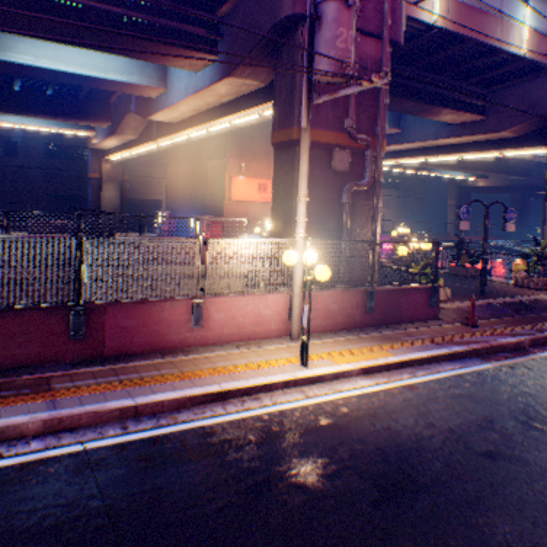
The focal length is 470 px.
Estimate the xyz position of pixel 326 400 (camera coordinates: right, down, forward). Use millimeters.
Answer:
(872, 2048, 8042)

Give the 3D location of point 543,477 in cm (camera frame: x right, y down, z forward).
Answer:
(331, 246, 612)

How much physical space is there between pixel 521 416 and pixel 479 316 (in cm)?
660

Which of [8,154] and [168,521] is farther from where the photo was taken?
[8,154]

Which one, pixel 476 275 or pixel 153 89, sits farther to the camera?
pixel 476 275

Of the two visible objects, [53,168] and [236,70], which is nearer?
[236,70]

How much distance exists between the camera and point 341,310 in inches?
454

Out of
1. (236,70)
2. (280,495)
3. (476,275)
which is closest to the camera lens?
(280,495)

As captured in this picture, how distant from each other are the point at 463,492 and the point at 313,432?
6.65 feet

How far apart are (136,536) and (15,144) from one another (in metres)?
50.2

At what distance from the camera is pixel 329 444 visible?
6.61 metres

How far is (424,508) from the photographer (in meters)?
5.37

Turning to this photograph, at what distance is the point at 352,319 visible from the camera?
11.8 metres

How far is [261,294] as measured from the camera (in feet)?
34.1

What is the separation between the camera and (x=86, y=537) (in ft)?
15.2

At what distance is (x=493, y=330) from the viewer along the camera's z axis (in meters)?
12.6

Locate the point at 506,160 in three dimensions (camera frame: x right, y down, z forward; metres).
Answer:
(24.55, -12.08, 48.20)

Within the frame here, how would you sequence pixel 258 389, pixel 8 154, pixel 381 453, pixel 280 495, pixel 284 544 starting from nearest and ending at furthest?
pixel 284 544 < pixel 280 495 < pixel 381 453 < pixel 258 389 < pixel 8 154

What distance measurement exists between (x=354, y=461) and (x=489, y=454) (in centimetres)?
191

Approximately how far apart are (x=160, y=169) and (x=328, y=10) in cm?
4581

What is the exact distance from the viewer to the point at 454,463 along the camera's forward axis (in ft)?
20.8

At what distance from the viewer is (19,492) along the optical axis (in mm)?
5212

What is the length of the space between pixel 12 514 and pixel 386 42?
13086 mm
